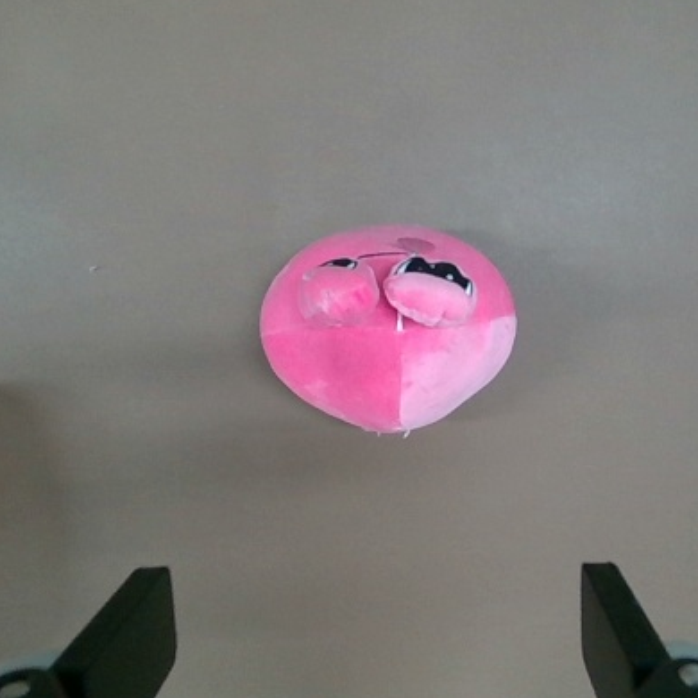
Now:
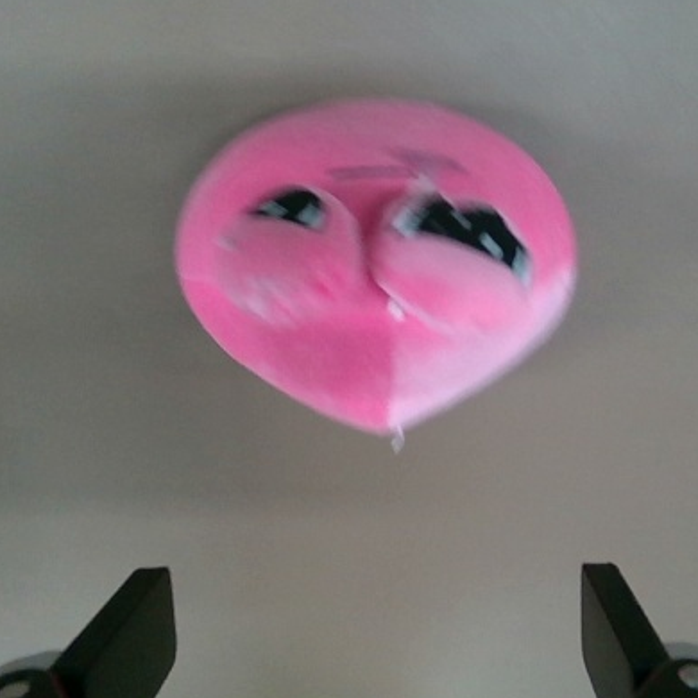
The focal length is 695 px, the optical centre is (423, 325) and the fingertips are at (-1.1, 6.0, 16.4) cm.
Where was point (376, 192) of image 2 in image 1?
[385, 262]
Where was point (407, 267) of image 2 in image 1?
[405, 287]
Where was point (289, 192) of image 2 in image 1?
[335, 260]
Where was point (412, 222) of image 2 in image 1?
[407, 268]
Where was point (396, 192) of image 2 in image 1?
[397, 261]
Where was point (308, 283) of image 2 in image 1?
[351, 292]
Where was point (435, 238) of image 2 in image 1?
[420, 273]
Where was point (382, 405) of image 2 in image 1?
[395, 402]
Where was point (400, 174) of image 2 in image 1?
[399, 254]
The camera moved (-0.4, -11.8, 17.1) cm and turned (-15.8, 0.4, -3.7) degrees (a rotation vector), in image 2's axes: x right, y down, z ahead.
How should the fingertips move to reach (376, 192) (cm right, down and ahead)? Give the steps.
In image 1: (385, 262)
Lens distortion: small
Corrected for the turn = (385, 262) rotated by (15.8, -0.4, 3.7) degrees = (388, 56)
Parallax in y = 56 − 192 = -136 px
Pixels from centre = 56 − 325 = -269 px
Depth = (focal length × move down − pixels from centre × move ahead) / parallax = (695 × (-11.8) − (-269) × 17.1) / (-136) = (-8201 − (-4599.9)) / (-136) = -3601.1 / (-136) = 26.5 cm
Right of the camera = (x − centre x) × depth / focal length = (376 − 423) × 26.5 / 695 = -1.8 cm
Down from the camera = (y − centre y) × depth / focal length = (192 − 325) × 26.5 / 695 = -5.1 cm
Offset = (right, down, depth) − fingertips = (-1.8, -5.1, 26.5) − (-1.1, 6.0, 16.4) = (-0.7, -11.1, 10.1) cm
Between the fingers? no
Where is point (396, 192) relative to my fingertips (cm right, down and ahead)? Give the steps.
In image 1: (397, 261)
Lens distortion: small
Corrected for the turn = (397, 261) rotated by (15.8, -0.4, 3.7) degrees = (401, 56)
Parallax in y = 56 − 192 = -136 px
Pixels from centre = 56 − 325 = -269 px
Depth = (focal length × move down − pixels from centre × move ahead) / parallax = (695 × (-11.8) − (-269) × 17.1) / (-136) = (-8201 − (-4599.9)) / (-136) = -3601.1 / (-136) = 26.5 cm
Right of the camera = (x − centre x) × depth / focal length = (396 − 423) × 26.5 / 695 = -1.0 cm
Down from the camera = (y − centre y) × depth / focal length = (192 − 325) × 26.5 / 695 = -5.1 cm
Offset = (right, down, depth) − fingertips = (-1.0, -5.1, 26.5) − (-1.1, 6.0, 16.4) = (0.1, -11.1, 10.1) cm
Between the fingers? no
